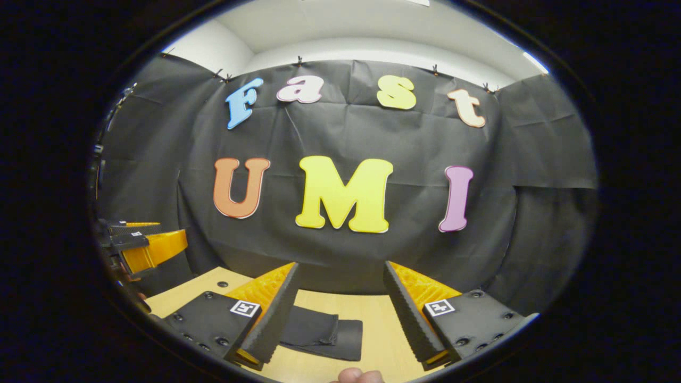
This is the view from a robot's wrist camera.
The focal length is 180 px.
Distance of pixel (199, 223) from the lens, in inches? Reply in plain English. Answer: In camera coordinates, pixel (199, 223) has a depth of 24.2 in.
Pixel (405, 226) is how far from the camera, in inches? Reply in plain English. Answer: Judging by eye, pixel (405, 226) is 23.3 in from the camera.
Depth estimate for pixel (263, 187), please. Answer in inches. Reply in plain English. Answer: The distance from the camera to pixel (263, 187) is 24.3 in.
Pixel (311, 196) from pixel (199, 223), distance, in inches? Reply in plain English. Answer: The real-world distance between pixel (311, 196) and pixel (199, 223) is approximately 24.2 in.
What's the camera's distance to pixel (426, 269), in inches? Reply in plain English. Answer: Pixel (426, 269) sits 24.4 in from the camera.
